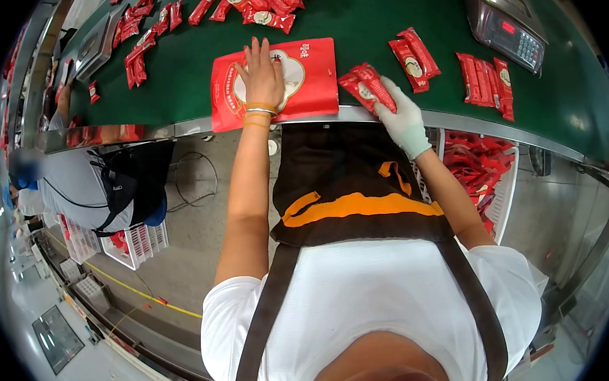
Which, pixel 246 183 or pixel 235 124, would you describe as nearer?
pixel 246 183

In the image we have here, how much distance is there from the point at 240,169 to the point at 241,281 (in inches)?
7.77

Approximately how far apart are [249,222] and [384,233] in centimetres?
22.9

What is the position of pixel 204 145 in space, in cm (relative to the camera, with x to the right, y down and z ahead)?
(-58.9, -26.8, 114.3)

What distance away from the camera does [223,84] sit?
42.4cm

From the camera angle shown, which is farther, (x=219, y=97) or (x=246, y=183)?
(x=219, y=97)

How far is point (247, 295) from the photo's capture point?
237 mm

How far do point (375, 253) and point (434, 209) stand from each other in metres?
0.103

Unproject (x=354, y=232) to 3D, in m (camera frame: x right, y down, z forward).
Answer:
(0.054, 0.046, 0.226)

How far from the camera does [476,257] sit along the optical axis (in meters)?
0.187

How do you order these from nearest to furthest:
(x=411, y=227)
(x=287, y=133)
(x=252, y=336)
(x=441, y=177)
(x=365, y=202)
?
1. (x=252, y=336)
2. (x=411, y=227)
3. (x=365, y=202)
4. (x=441, y=177)
5. (x=287, y=133)

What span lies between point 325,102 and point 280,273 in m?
0.322

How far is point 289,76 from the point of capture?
0.393 m

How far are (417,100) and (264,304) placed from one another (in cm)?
48.1

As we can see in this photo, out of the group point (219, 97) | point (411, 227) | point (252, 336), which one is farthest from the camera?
point (219, 97)

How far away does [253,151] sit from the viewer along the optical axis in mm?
375

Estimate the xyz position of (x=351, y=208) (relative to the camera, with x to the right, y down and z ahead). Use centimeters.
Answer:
(5.8, 2.2, 25.9)

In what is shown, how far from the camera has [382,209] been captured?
24.2cm

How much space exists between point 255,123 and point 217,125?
146 mm

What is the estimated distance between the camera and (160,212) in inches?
31.61

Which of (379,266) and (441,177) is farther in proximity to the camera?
(441,177)

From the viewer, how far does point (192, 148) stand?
1.165 meters

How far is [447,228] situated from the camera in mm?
200
